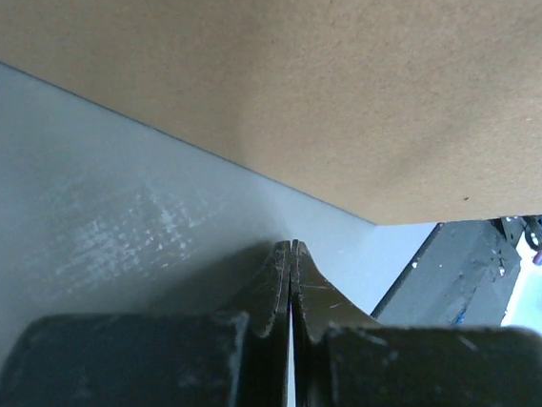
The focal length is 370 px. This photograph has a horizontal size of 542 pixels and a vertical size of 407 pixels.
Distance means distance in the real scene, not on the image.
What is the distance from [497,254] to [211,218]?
0.283m

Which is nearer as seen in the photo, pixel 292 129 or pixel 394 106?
pixel 394 106

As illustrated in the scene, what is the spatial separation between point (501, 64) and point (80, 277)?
116 mm

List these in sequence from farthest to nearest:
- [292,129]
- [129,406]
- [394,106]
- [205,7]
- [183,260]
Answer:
1. [183,260]
2. [292,129]
3. [394,106]
4. [205,7]
5. [129,406]

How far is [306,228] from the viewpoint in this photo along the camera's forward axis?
171 millimetres

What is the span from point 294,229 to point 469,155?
8.2 centimetres

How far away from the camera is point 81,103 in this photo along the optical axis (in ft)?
0.368

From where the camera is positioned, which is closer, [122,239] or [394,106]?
[394,106]

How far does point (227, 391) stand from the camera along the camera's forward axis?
33mm

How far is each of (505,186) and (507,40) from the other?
0.075m

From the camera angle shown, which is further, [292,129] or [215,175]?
[215,175]

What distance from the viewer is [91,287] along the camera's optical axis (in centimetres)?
11.0

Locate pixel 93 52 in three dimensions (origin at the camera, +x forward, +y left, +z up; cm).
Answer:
(8.7, 4.1, 3.5)

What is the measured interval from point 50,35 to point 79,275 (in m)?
0.063

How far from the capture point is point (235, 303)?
87mm

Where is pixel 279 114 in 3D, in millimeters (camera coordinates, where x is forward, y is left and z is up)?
(101, -2, 24)

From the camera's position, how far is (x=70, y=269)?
107 millimetres

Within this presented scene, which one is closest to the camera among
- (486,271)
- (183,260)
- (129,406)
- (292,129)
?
(129,406)

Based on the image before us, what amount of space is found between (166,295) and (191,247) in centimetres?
1.8

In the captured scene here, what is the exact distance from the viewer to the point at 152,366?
3.2 centimetres

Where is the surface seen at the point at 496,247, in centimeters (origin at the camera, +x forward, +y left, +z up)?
(31.4, -19.7, -3.8)

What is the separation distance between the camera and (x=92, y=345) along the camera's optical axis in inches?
1.32

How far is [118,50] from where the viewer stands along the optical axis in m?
0.085
